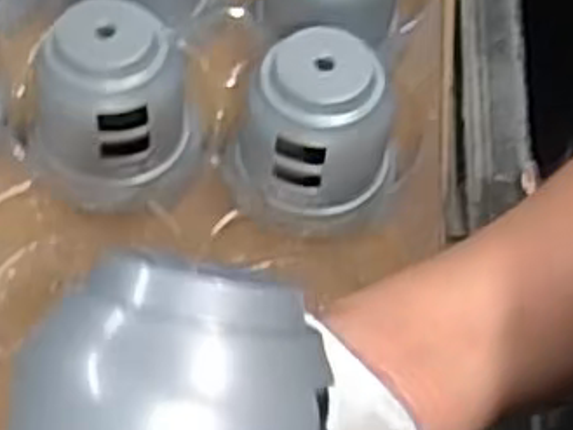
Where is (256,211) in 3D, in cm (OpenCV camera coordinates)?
(-1.6, -0.1, 54.4)

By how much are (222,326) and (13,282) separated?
1.099ft

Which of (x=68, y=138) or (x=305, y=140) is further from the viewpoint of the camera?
(x=68, y=138)

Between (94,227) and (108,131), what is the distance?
5.5cm

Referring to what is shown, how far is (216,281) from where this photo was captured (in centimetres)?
21.5

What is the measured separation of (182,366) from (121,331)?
14 millimetres

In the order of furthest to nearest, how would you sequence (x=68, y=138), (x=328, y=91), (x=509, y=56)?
(x=509, y=56)
(x=68, y=138)
(x=328, y=91)

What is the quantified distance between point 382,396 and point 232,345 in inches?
4.29

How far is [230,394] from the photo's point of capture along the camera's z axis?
8.35 inches

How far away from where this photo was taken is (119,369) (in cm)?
20.8

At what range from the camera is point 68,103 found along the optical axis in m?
0.511

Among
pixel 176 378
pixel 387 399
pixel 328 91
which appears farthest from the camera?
pixel 328 91

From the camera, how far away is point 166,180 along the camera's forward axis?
1.829 ft

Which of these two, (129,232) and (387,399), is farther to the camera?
(129,232)

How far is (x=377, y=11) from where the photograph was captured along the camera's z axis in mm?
575

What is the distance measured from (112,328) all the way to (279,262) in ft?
1.097

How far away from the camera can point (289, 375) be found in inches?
8.61

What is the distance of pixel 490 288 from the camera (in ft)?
1.110

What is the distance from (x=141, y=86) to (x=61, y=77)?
3.9 cm

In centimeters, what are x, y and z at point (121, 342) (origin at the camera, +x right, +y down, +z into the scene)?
(-3.3, 2.6, 20.8)

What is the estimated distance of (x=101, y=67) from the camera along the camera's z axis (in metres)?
0.503

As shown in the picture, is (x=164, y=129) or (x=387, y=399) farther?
(x=164, y=129)

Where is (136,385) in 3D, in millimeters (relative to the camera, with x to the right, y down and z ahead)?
(-30, 34, 208)
